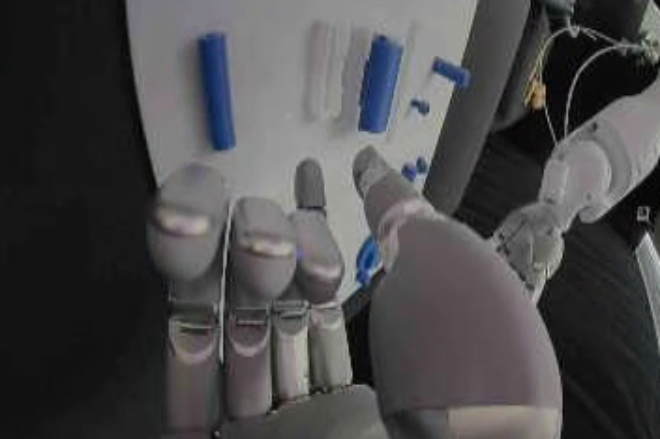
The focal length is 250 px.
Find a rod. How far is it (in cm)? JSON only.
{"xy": [220, 90], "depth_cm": 11.0}
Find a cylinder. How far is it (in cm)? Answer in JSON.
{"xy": [379, 87], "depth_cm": 17.9}
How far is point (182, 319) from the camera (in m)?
0.073
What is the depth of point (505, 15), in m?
0.366
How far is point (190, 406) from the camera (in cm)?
6.9
